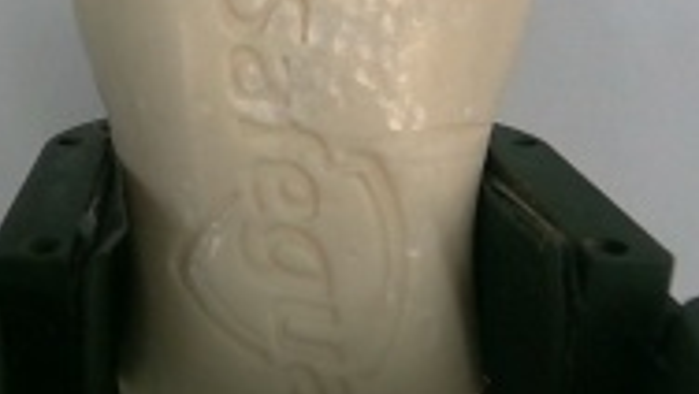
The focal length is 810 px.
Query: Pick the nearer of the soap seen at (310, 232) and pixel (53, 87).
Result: The soap seen at (310, 232) sits closer.
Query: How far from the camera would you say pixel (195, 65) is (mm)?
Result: Looks like 67mm.
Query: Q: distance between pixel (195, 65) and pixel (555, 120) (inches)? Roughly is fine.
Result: The distance is about 5in.
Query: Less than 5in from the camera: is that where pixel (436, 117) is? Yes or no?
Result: Yes.
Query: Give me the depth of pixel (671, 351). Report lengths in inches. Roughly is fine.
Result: I'd estimate 3in.
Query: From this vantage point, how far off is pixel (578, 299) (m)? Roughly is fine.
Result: Somewhere near 0.07m.
